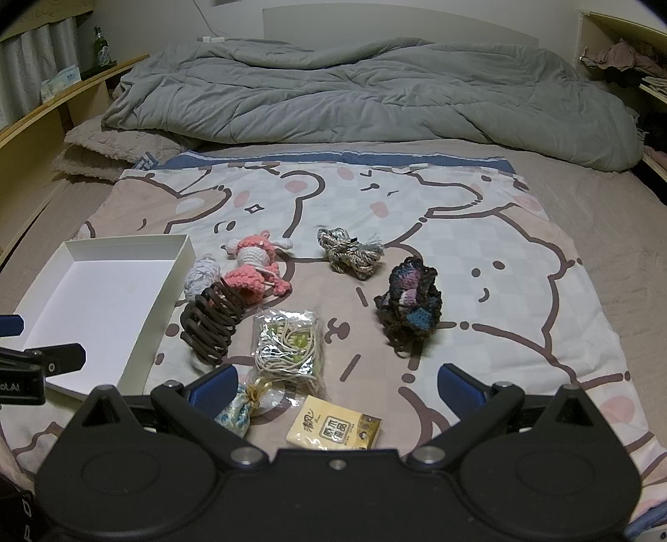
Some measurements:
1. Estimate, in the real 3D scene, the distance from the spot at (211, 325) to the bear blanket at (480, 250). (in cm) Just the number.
38.8
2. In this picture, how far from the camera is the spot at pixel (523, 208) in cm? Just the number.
48.7
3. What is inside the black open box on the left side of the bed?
The box is white, not black, and it looks empty.
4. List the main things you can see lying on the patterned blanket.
White open box, pink and white crocheted toy, dark brown coil, bundles of yarn or cord, clear plastic packet, small gold packet
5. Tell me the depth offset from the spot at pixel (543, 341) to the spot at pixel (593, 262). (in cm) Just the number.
9.7
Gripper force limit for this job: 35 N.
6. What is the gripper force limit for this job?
35 N
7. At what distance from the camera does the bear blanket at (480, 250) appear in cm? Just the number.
44.1
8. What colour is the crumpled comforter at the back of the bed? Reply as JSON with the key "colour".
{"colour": "grey"}
